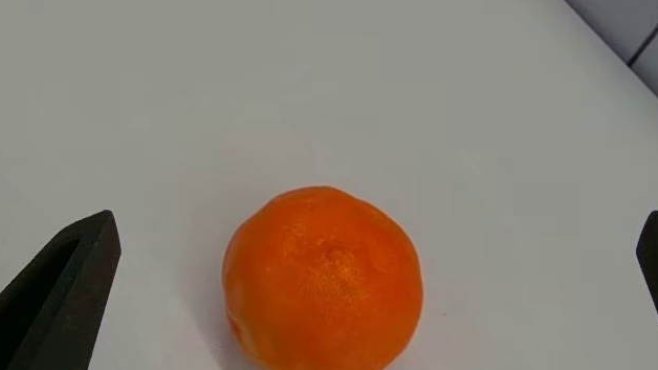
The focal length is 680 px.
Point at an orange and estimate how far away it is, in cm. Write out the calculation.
Location: (322, 287)
Edges: (257, 210), (387, 367)
Size in pixels = √((387 - 257)² + (367 - 210)²) = 204 px
Real size ≈ 7.6 cm
Distance from the camera = focal length · real size / size in pixels = 680 · 7.6 / 204 = 25.3 cm
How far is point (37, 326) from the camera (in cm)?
9.4
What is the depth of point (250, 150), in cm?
34.4
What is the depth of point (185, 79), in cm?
36.0
